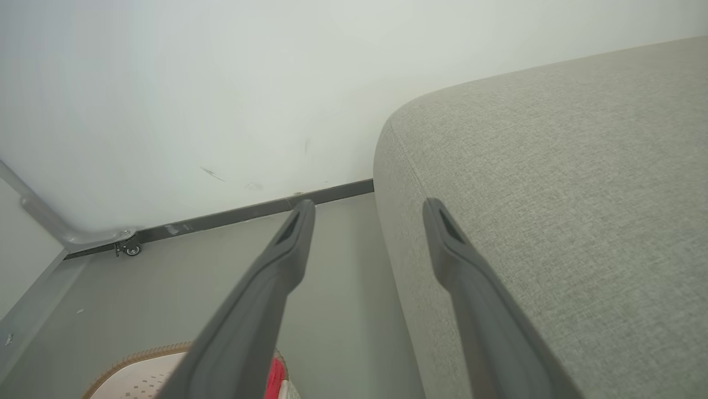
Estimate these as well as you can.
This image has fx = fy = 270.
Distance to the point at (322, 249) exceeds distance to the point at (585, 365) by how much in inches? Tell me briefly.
22.8 in.

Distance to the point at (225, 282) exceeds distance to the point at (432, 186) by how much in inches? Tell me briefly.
16.7 in.

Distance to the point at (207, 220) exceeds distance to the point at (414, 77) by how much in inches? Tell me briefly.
8.1 in.

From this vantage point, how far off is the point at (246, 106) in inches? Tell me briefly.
About 25.4 in from the camera.

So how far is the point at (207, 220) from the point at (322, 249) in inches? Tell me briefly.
~15.8 in

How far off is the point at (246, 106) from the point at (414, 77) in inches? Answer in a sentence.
That's roughly 15.7 in.

